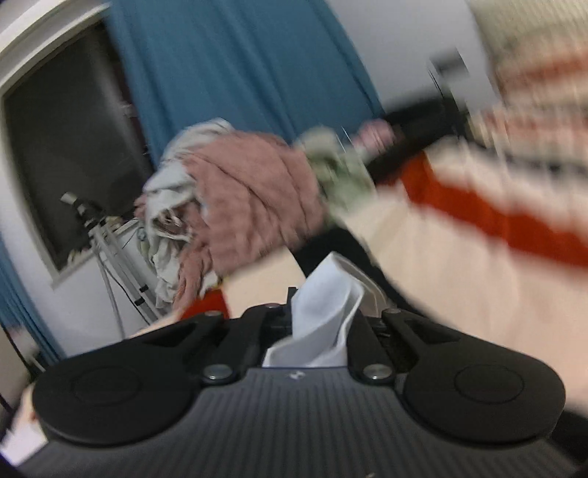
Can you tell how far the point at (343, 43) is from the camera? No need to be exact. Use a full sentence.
Judging by eye, the point at (343, 43) is 150 cm from the camera.
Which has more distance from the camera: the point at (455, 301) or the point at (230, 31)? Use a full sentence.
From the camera's viewpoint, the farther of the point at (230, 31) and the point at (455, 301) is the point at (230, 31).
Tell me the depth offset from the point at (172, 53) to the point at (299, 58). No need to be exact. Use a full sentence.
Relative to the point at (172, 53), the point at (299, 58) is further back by 25 cm.
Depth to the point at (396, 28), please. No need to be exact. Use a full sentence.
From the viewpoint of this photo, the point at (396, 28) is 114 cm away.
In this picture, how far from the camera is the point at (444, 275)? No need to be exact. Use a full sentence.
From the viewpoint of this photo, the point at (444, 275) is 25 cm away.
